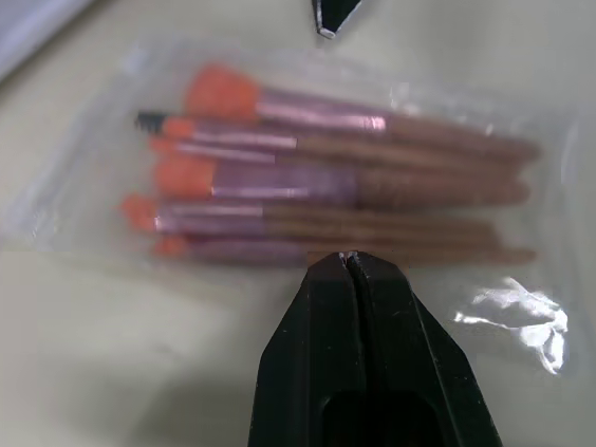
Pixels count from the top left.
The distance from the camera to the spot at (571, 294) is 4 inches.
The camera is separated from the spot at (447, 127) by 5 inches.
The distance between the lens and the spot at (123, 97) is 5 inches.
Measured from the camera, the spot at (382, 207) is 4 inches away.
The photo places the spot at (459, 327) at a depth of 4 inches.
